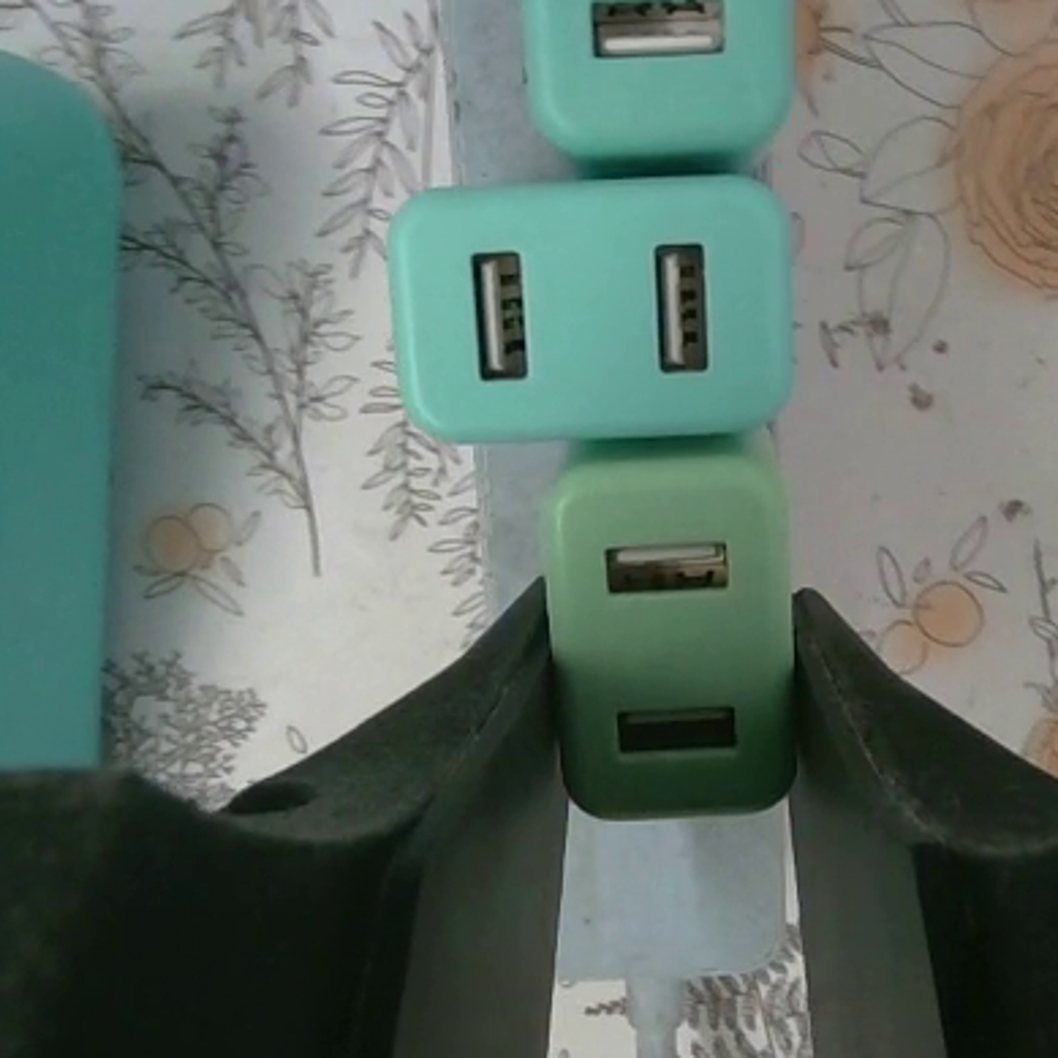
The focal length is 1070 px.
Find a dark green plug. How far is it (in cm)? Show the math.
Position in the image: (670, 637)
Edge pixels: (659, 443), (681, 815)
Apparent span = sqrt((681 - 659)**2 + (815 - 443)**2) = 373 px
True span ~ 4.0 cm
Depth = focal length * true span / apparent span = 1070 * 4.0 / 373 = 11.5 cm
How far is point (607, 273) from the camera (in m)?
0.104
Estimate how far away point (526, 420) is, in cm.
10.7
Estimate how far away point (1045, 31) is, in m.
0.170
